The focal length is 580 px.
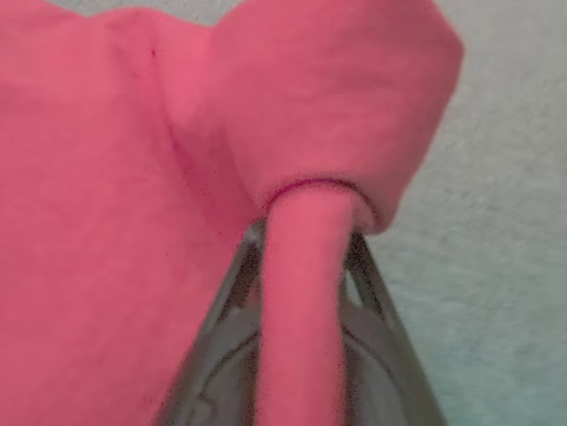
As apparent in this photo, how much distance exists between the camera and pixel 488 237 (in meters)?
0.156

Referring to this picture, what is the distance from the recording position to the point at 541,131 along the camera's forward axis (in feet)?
0.607

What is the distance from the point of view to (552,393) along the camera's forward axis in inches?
5.12

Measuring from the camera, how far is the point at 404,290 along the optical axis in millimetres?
145

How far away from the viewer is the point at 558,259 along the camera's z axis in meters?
0.152

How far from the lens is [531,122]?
187 millimetres

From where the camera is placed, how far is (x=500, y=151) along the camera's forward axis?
0.177m

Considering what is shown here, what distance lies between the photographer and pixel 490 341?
0.137 meters
